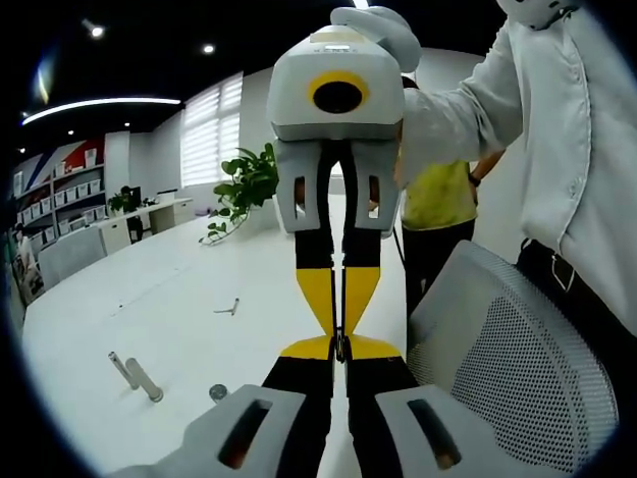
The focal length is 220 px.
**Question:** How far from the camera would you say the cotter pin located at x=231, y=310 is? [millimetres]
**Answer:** 363 millimetres.

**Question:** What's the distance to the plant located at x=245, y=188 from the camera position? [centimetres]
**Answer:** 78 centimetres.

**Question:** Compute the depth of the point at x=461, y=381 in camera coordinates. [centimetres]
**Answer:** 16 centimetres.

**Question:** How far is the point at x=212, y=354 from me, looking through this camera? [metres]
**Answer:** 0.25 metres.

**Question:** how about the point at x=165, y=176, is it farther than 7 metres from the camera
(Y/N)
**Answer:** N.

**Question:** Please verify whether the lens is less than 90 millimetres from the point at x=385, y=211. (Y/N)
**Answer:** N.

